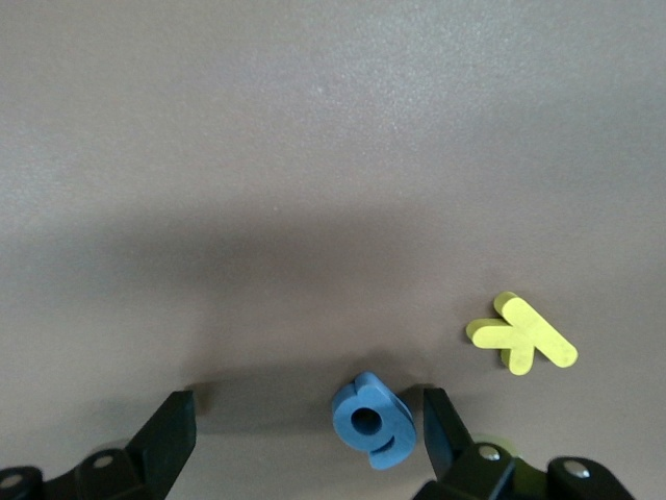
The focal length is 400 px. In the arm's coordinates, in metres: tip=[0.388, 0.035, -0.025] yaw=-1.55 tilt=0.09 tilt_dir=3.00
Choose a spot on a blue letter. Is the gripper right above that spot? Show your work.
Blue letter: pixel (373, 419)
Spot straight below the gripper: (308, 398)
Error right in the image ~ 0.024 m
Error up in the image ~ 0.004 m
Image right, in the arm's axes = (cos(yaw), sin(yaw)) = (cos(-1.55), sin(-1.55)) = (0.021, -1.000)
Image up, in the arm's axes = (-sin(yaw), cos(yaw)) = (1.000, 0.021)
Move = error right * image right + error up * image up = 0.024 * (0.021, -1.000) + 0.004 * (1.000, 0.021) = (0.005, -0.024) m
New position = tip + move = (0.388, 0.035) + (0.005, -0.024) = (0.393, 0.011) m
Length of the move = sqrt(0.005**2 + (-0.024)**2) = 0.025 m
Lined up (within 0.02 m)? 0.025 >= 0.02, so no
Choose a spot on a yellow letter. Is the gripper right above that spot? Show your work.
Yellow letter: pixel (522, 333)
Spot straight below the gripper: (308, 398)
Error right in the image ~ 0.074 m
Error up in the image ~ 0.037 m
Image right, in the arm's axes = (cos(yaw), sin(yaw)) = (cos(-1.55), sin(-1.55)) = (0.021, -1.000)
Image up, in the arm's axes = (-sin(yaw), cos(yaw)) = (1.000, 0.021)
Move = error right * image right + error up * image up = 0.074 * (0.021, -1.000) + 0.037 * (1.000, 0.021) = (0.039, -0.073) m
New position = tip + move = (0.388, 0.035) + (0.039, -0.073) = (0.427, -0.038) m
Length of the move = sqrt(0.039**2 + (-0.073)**2) = 0.083 m
Lined up (within 0.02 m)? 0.083 >= 0.02, so no
